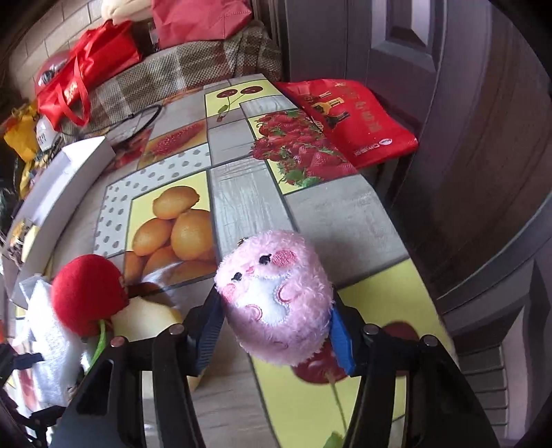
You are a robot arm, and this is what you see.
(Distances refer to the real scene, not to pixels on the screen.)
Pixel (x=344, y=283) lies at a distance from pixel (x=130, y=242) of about 19.3 cm.
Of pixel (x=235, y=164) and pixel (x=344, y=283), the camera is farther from pixel (x=235, y=164).
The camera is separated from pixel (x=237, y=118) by 26.4 cm.
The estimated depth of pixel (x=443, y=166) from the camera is 28.8 cm.
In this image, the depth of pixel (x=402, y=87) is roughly 31.6 cm.
